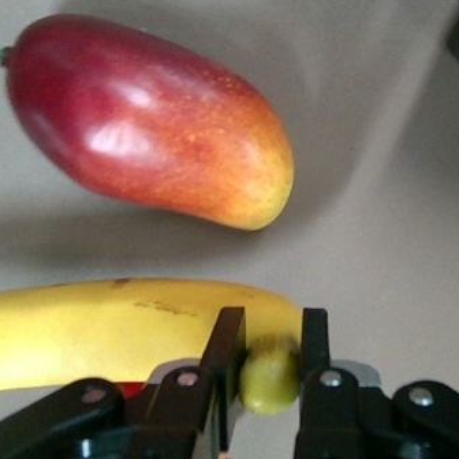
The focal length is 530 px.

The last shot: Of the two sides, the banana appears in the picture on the left.
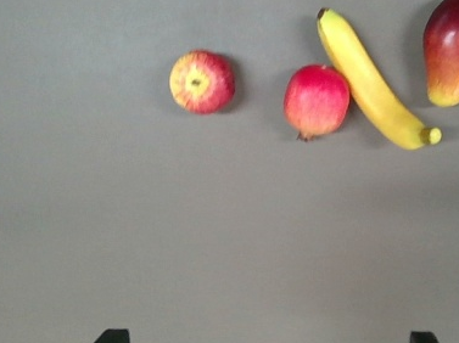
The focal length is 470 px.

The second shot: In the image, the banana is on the right.
